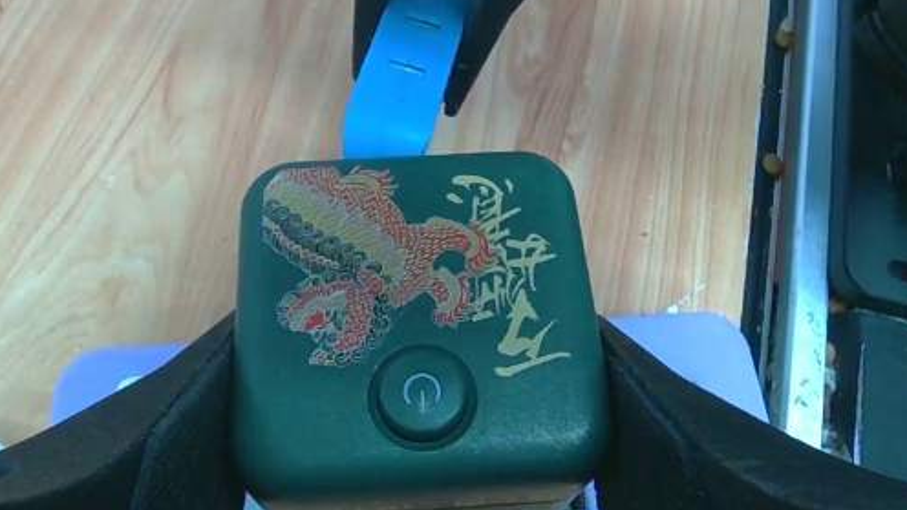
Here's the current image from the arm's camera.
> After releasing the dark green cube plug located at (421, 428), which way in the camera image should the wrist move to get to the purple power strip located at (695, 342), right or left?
right
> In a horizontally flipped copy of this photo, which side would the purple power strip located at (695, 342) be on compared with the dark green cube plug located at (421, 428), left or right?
left
